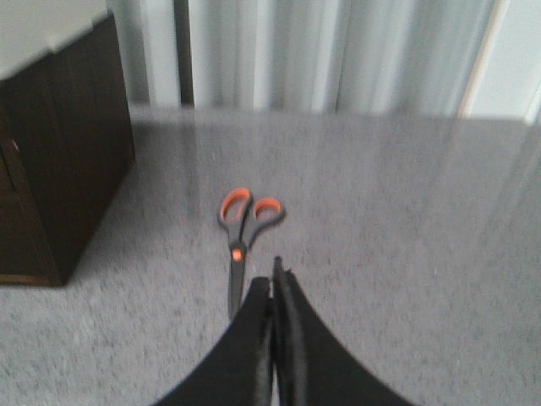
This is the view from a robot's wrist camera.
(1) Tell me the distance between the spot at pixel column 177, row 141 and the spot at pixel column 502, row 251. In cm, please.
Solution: 47.0
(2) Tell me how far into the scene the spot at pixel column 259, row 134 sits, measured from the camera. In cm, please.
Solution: 69.0
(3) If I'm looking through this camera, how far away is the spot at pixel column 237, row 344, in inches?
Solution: 3.1
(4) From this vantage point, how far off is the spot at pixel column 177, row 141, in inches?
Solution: 25.7
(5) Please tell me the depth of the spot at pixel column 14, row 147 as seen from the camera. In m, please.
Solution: 0.309
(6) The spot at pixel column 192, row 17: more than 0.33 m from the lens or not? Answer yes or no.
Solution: Yes
